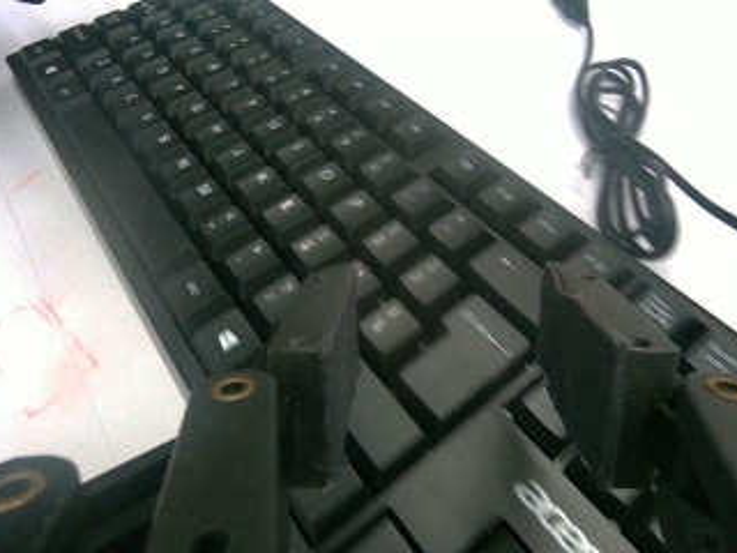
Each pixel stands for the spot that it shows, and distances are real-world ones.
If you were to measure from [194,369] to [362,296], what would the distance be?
5.3cm

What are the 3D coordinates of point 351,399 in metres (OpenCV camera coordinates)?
(-0.003, 0.022, 0.092)

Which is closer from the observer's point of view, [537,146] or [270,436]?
[270,436]

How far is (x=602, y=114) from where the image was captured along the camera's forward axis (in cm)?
21.0

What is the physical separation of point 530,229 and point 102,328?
148 millimetres

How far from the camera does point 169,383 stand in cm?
16.3

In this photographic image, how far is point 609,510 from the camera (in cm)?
11.2

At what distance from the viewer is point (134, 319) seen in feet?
0.586

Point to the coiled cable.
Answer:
(622, 173)

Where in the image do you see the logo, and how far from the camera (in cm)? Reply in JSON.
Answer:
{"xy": [556, 519], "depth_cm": 11.2}

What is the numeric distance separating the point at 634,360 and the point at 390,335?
7.9 cm

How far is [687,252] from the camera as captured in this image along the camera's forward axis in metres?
0.173

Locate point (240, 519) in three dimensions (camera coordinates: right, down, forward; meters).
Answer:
(-0.012, 0.024, 0.050)

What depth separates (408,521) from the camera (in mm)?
116

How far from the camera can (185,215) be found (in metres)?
0.181

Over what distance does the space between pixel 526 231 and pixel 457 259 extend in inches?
0.95

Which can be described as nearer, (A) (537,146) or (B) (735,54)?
(A) (537,146)

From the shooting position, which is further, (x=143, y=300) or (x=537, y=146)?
(x=537, y=146)

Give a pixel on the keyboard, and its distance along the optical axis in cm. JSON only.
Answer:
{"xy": [266, 173], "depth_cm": 18.4}

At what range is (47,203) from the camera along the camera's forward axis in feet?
0.716
